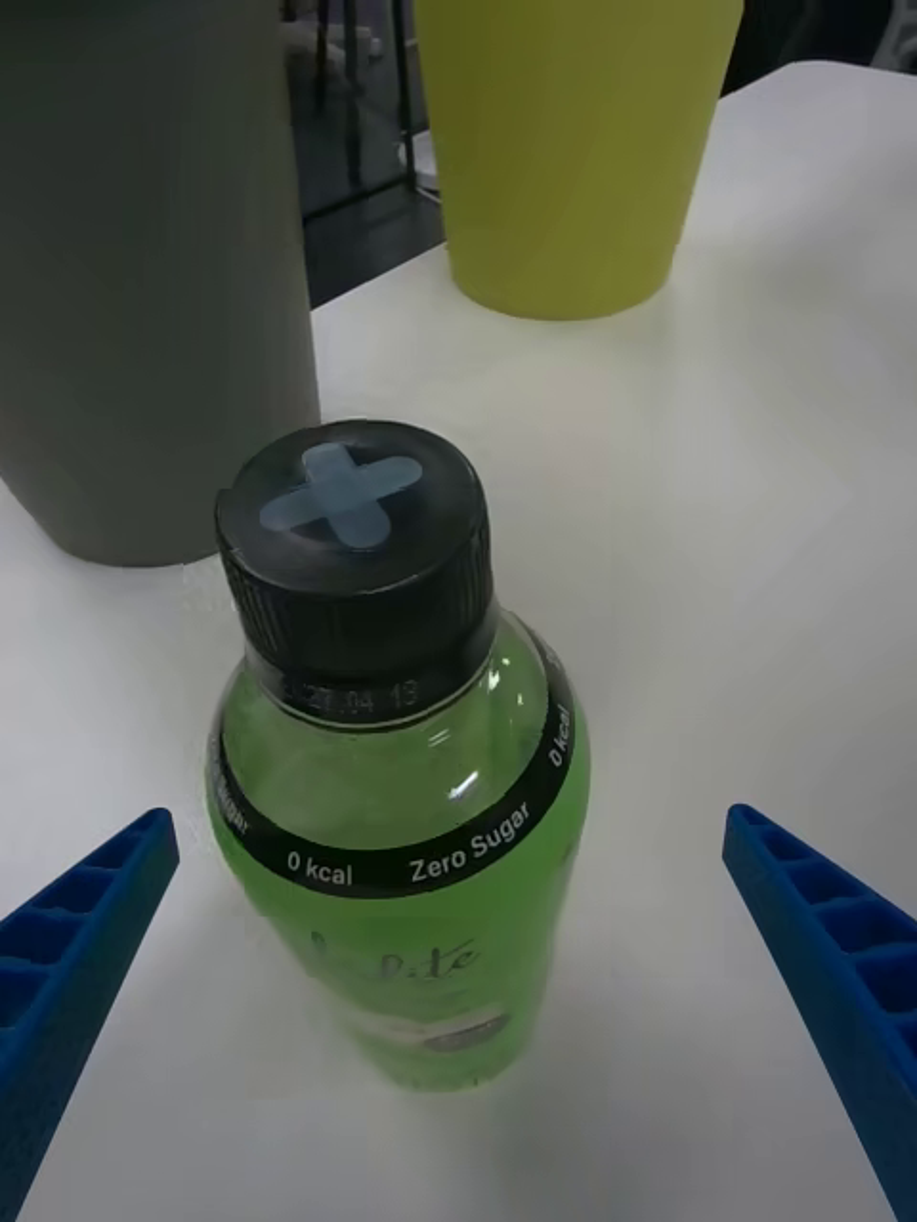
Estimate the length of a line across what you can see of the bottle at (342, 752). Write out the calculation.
Physical size ≈ 5.8 cm
Opposite edges: (209, 747), (589, 762)
Size in pixels = √((589 − 209)² + (762 − 747)²) = 380 px
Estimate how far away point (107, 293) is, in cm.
25.9
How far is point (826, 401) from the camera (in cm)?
42.0
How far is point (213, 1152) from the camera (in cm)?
21.3
